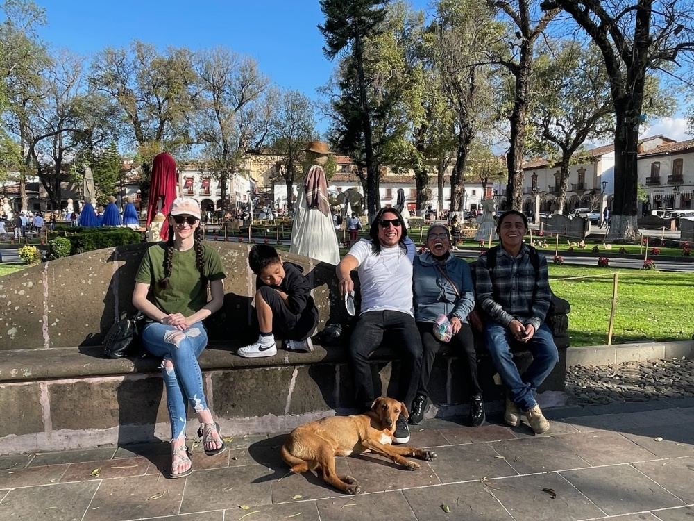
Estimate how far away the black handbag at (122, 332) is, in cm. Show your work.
Edges: (125, 314), (125, 357)
True size: about 30.0 cm
Size in the image = 357 - 314 = 43 px
Focal length: about 480 px
Depth = focal length * true size / size in the image = 480 * 30.0 / 43 = 334.9 cm
